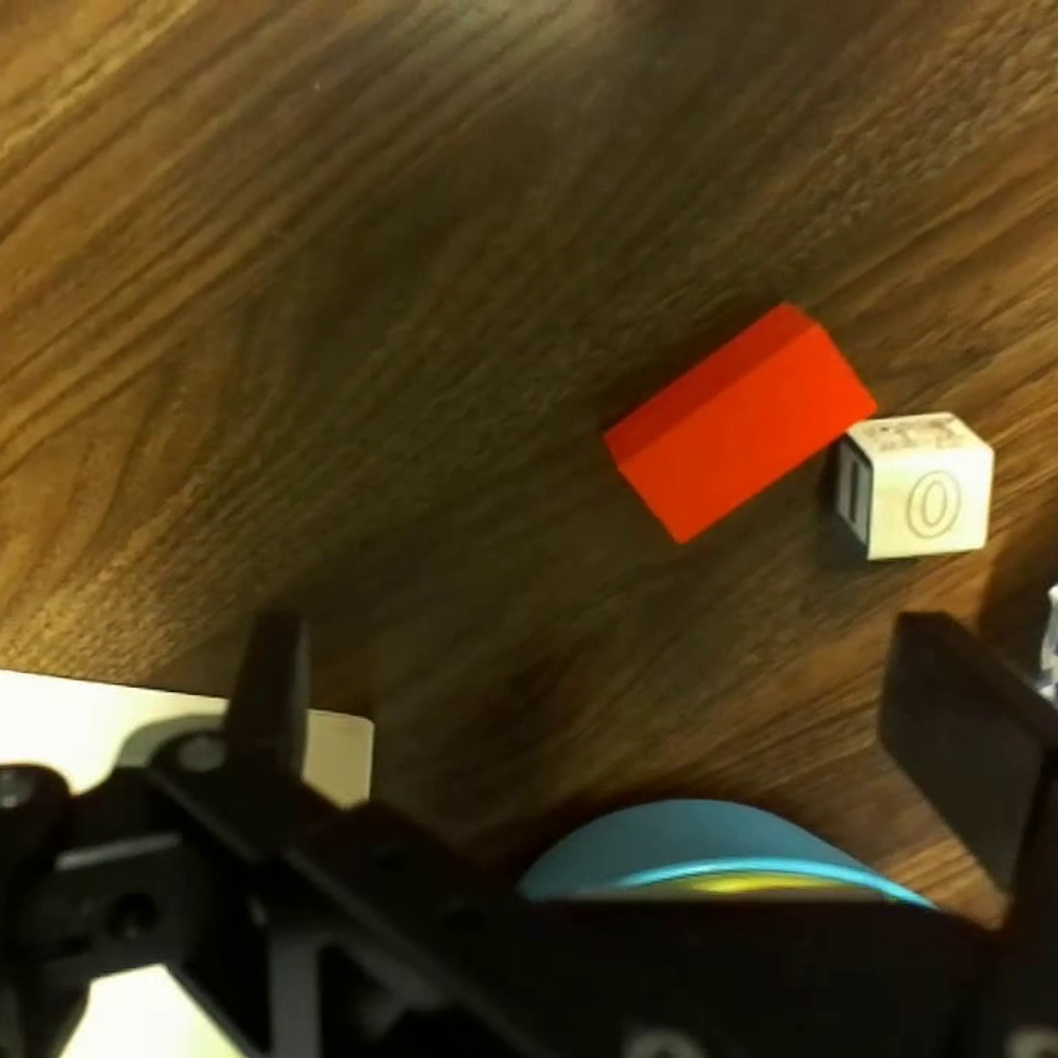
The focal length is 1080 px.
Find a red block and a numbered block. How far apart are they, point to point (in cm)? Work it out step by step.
Red block: pixel (770, 398), depth ~ 27.1 cm
Numbered block: pixel (914, 460), depth ~ 27.8 cm
Gap across the image ~ 4.2 cm
Depth gap = 27.8 - 27.1 = 0.7 cm
Distance = sqrt(gap across the image**2 + depth gap**2) = sqrt(4.2**2 + 0.7**2) = 4.3 cm
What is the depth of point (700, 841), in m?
0.31
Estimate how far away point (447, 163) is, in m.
0.28
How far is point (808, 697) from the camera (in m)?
0.34
